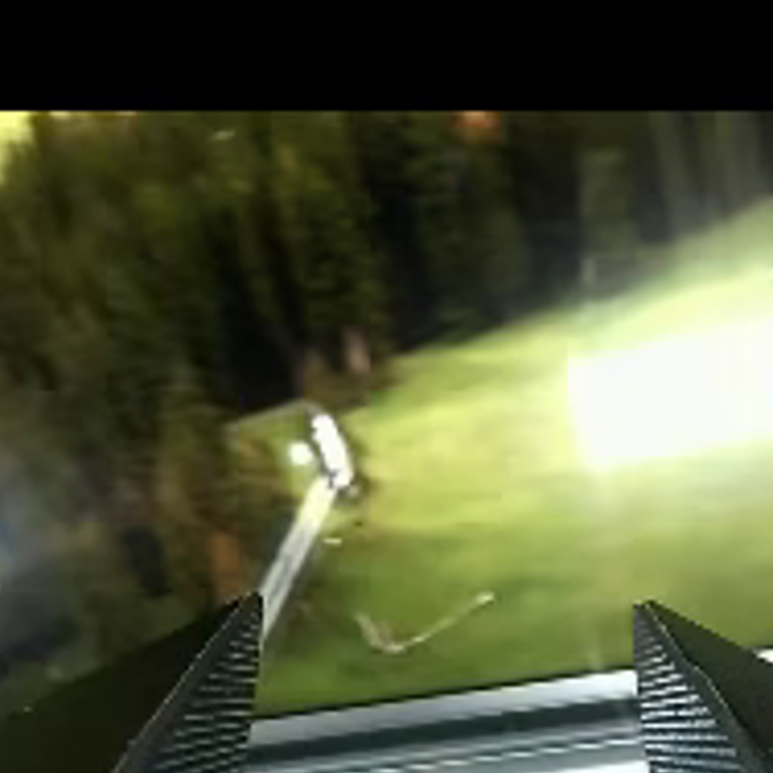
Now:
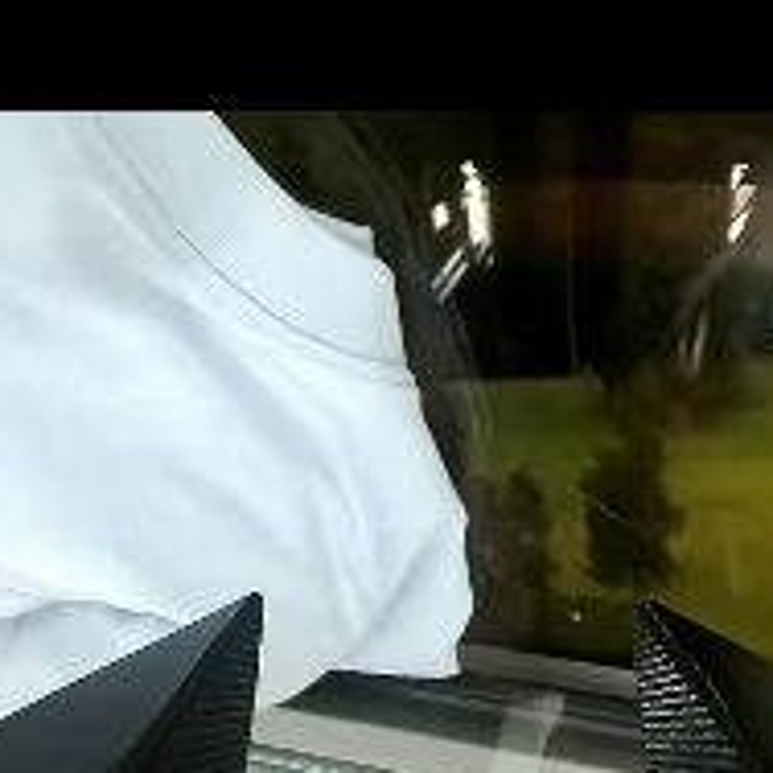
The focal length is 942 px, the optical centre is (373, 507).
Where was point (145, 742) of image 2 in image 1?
on the gripper
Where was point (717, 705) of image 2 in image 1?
on the gripper
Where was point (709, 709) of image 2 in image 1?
on the gripper
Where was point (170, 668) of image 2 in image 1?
on the gripper
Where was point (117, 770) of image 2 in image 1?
on the gripper
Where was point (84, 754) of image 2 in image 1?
on the gripper
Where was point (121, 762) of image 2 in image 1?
on the gripper
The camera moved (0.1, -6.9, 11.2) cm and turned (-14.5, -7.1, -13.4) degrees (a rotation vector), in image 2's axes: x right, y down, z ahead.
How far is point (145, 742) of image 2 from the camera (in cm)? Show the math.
Match in image 1: it moves with the camera, so can't triangulate
Depth by eye: about 13.2 cm
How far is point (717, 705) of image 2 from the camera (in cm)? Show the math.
Match in image 1: it moves with the camera, so can't triangulate
Depth by eye: about 14.6 cm
